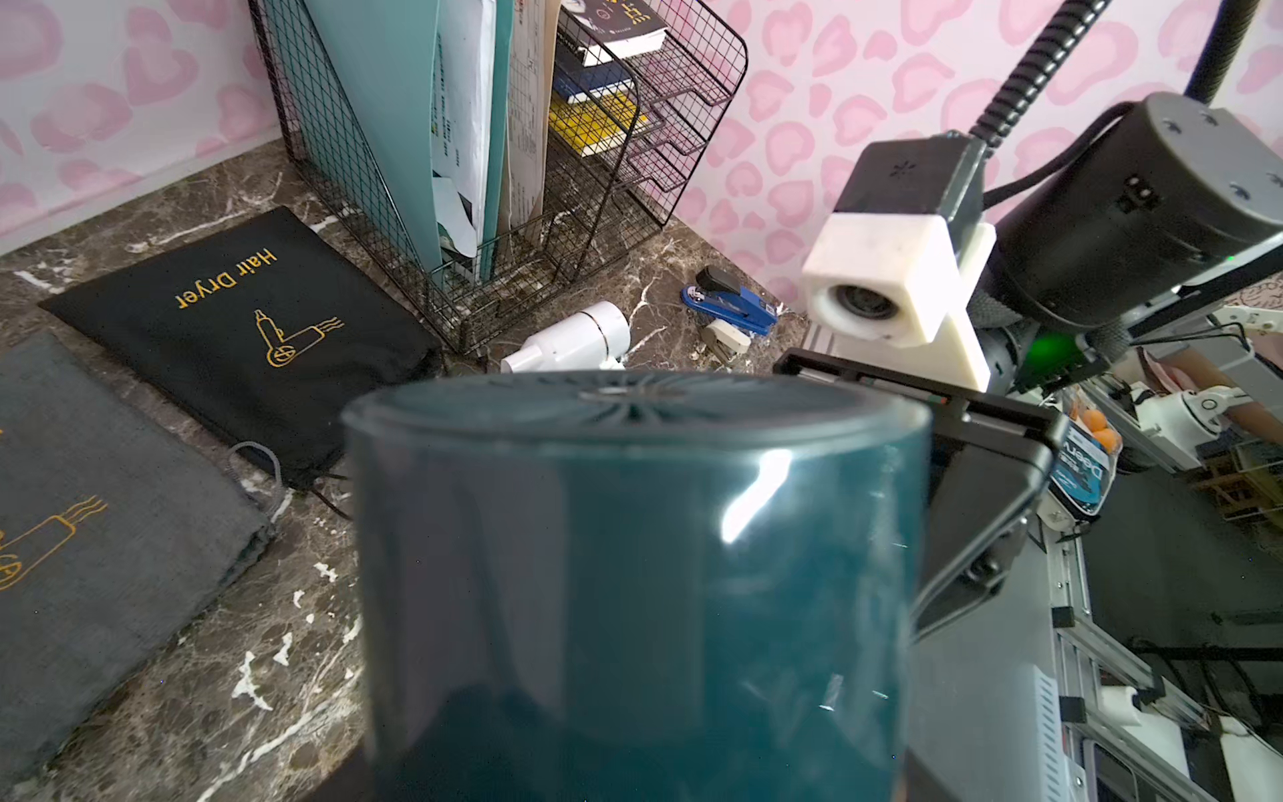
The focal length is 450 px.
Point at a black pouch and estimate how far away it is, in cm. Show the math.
Position in the image: (247, 319)
Opposite edges: (186, 410), (317, 234)
Span in the image = √((317 − 186)² + (410 − 234)²) = 219 px
Real span ≈ 20.6 cm
Depth = focal length × real span / span in the image = 450 × 20.6 / 219 = 42.3 cm
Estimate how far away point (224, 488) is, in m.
0.36
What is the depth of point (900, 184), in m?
0.12
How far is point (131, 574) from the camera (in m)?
0.33
